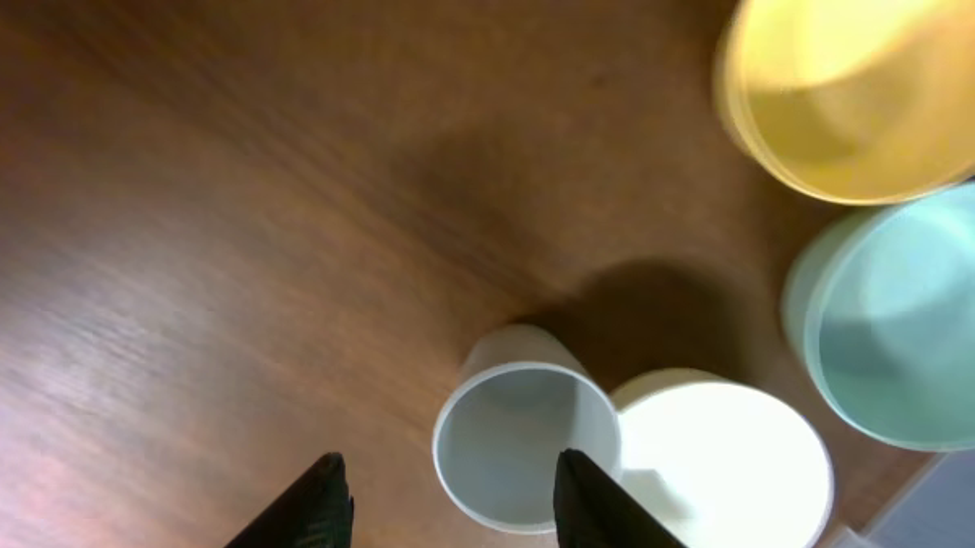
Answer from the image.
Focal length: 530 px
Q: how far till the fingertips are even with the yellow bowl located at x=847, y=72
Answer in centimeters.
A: Roughly 19.6cm.
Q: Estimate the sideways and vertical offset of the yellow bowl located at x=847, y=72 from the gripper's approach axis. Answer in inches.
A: It's 7.2in to the right and 2.3in up.
